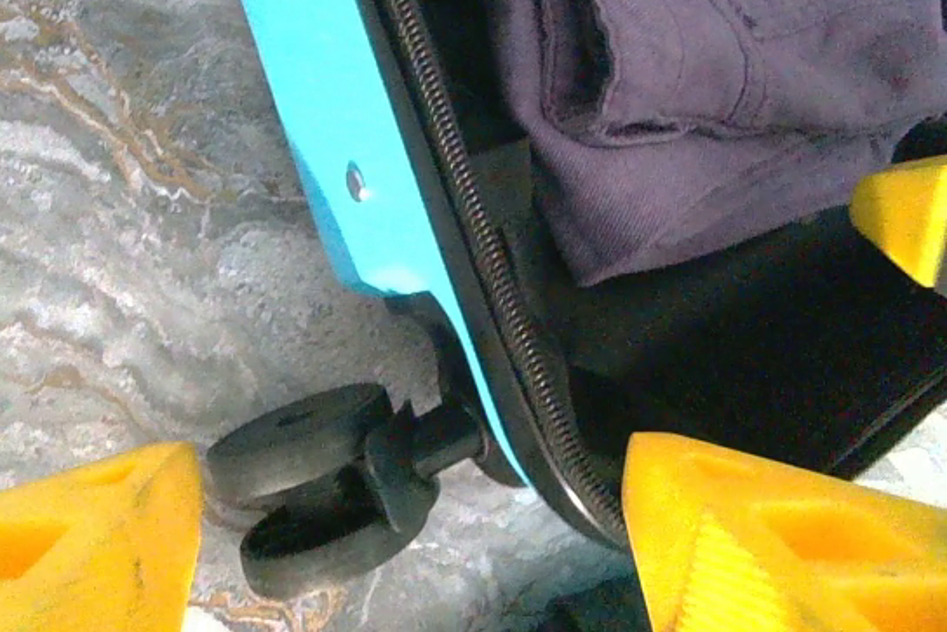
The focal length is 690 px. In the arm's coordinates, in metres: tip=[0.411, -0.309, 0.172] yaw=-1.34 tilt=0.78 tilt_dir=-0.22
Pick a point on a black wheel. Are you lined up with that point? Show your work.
Black wheel: pixel (307, 439)
Spot straight below the gripper: (251, 430)
Gap right in the image ≈ 0.011 m
Gap up in the image ≈ -0.002 m
Image right, in the arm's axes = (cos(yaw), sin(yaw)) = (cos(-1.34), sin(-1.34)) = (0.229, -0.973)
Image up, in the arm's axes = (-sin(yaw), cos(yaw)) = (0.973, 0.229)
Move = gap right · image right + gap up · image up = 0.011 · (0.229, -0.973) + (-0.002) · (0.973, 0.229) = (0.001, -0.011) m
New position = tip + move = (0.411, -0.309) + (0.001, -0.011) = (0.412, -0.320) m
Length of the move = √(0.001² + (-0.011)²) = 0.011 m
Lined up (within 0.02 m)? 0.011 < 0.02, so yes
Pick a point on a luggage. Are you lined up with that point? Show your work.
Luggage: pixel (655, 338)
Spot straight below the gripper: (251, 430)
Gap right in the image ≈ 0.142 m
Gap up in the image ≈ 0.029 m
Image right, in the arm's axes = (cos(yaw), sin(yaw)) = (cos(-1.34), sin(-1.34)) = (0.229, -0.973)
Image up, in the arm's axes = (-sin(yaw), cos(yaw)) = (0.973, 0.229)
Move = gap right · image right + gap up · image up = 0.142 · (0.229, -0.973) + 0.029 · (0.973, 0.229) = (0.061, -0.132) m
New position = tip + move = (0.411, -0.309) + (0.061, -0.132) = (0.472, -0.441) m
Length of the move = √(0.061² + (-0.132)²) = 0.145 m
Lined up (within 0.02 m)? 0.145 ≥ 0.02, so no
